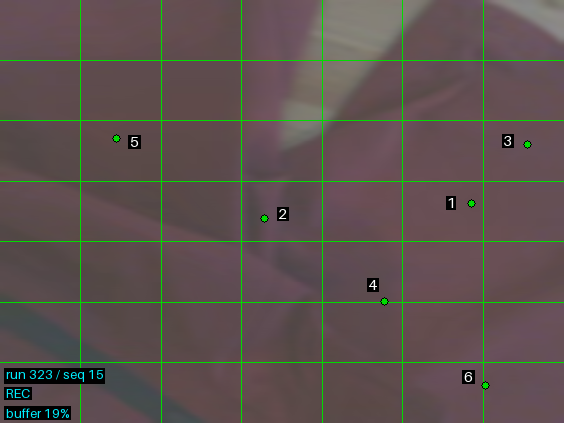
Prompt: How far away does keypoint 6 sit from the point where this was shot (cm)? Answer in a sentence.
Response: Keypoint 6 sits 22.6 cm from the camera.

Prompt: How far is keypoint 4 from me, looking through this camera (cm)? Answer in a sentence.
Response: The estimated depth of keypoint 4 from the camera is 23.0 cm.

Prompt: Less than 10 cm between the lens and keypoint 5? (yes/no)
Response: No.

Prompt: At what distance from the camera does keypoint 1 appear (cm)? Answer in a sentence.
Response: The distance from the camera to keypoint 1 is 23.2 cm.

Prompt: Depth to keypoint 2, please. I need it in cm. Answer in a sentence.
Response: The distance from the camera to keypoint 2 is 22.7 cm.

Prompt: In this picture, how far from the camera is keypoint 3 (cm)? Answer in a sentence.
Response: The picture puts keypoint 3 at a depth of 23.6 cm.

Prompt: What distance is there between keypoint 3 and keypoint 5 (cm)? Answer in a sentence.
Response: The Euclidean distance from keypoint 3 to keypoint 5 measures 17.7 cm.

